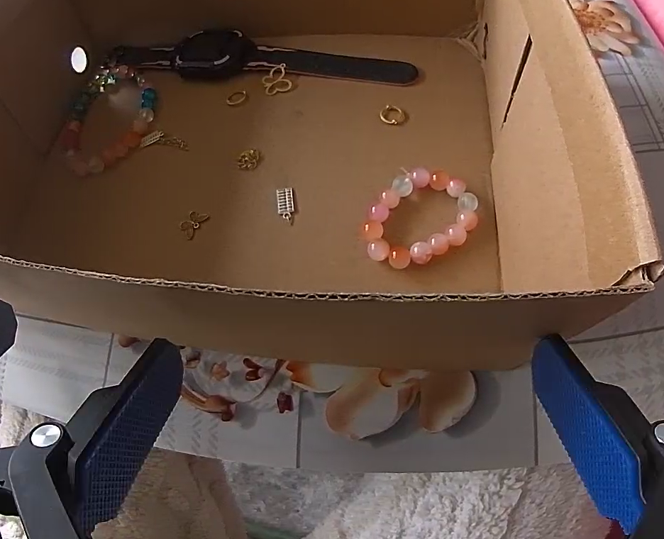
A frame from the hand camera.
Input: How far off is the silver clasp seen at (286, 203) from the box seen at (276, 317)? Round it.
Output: approx. 11 centimetres
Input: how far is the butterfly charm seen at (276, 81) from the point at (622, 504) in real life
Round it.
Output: approx. 25 centimetres
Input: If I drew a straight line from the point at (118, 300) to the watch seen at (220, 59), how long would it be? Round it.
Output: approx. 18 centimetres
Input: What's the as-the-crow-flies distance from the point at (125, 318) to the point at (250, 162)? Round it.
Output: approx. 11 centimetres
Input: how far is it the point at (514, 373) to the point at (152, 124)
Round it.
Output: approx. 23 centimetres
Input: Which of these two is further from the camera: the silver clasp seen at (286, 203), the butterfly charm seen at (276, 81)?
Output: the butterfly charm
